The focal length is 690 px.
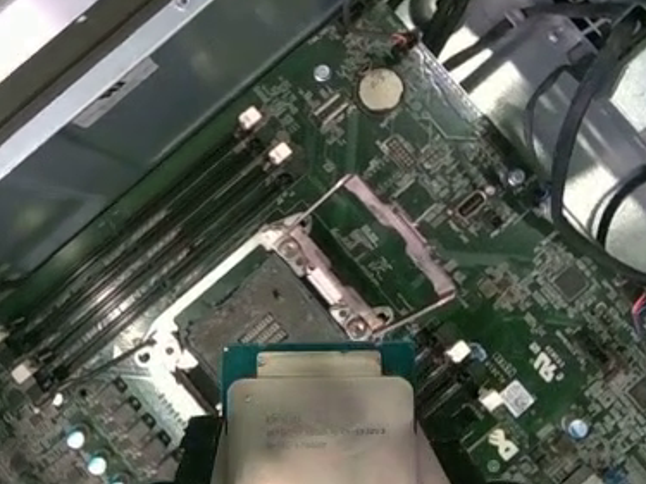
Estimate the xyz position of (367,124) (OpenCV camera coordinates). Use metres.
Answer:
(0.020, -0.054, 0.314)

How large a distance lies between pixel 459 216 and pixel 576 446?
116mm

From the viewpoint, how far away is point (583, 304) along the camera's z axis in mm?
319

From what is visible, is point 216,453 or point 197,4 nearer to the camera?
point 216,453

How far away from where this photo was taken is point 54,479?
1.017 feet

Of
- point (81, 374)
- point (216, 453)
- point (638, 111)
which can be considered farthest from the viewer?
point (81, 374)

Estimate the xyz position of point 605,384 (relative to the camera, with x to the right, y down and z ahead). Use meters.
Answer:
(0.126, 0.063, 0.320)

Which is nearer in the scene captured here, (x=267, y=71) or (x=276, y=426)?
(x=276, y=426)

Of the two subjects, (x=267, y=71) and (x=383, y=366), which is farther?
(x=267, y=71)

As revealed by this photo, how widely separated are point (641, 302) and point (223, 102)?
0.661 ft

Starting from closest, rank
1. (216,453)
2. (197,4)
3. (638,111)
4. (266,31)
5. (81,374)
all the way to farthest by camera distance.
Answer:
(216,453) → (197,4) → (638,111) → (266,31) → (81,374)

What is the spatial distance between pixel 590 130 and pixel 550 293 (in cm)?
8.2

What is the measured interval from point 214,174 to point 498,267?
0.445 ft

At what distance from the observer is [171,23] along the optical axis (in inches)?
6.40

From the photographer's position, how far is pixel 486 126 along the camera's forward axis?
31.6cm

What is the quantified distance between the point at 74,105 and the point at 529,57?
24.0 centimetres

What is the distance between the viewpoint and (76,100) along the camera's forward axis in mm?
162

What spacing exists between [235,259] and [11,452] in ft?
0.44

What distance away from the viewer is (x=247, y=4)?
0.20m

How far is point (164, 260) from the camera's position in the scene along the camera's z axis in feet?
1.01

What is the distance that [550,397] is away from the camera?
0.32 metres

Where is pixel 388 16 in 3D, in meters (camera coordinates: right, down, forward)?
(0.030, -0.105, 0.313)

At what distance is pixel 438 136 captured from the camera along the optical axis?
0.32 m
